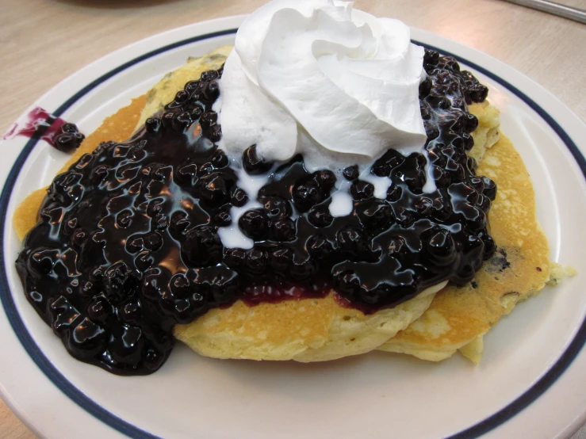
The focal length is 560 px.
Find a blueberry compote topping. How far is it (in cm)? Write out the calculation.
Location: (187, 189)
Edges: (21, 269), (488, 181)
Span in the image = √((488 − 21)² + (269 − 181)²) = 475 px
Real span ≈ 18.3 cm
Depth = focal length × real span / span in the image = 560 × 18.3 / 475 = 21.6 cm
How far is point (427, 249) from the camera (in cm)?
20.5
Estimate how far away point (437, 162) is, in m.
0.228
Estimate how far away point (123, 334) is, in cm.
21.5
